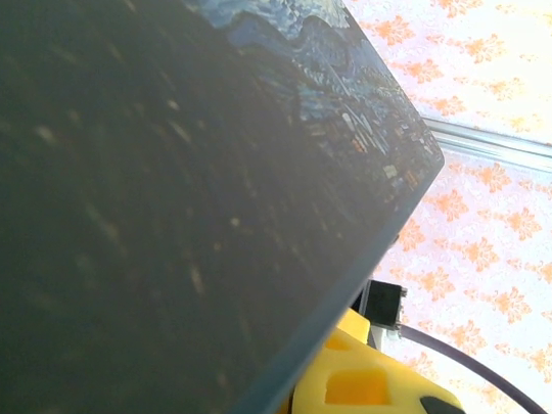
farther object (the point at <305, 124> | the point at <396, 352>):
The point at <396, 352>.
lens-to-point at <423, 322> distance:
661 mm.
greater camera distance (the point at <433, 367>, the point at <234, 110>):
The point at <433, 367>.
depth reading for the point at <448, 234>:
701 mm.
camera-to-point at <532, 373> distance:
626 mm.
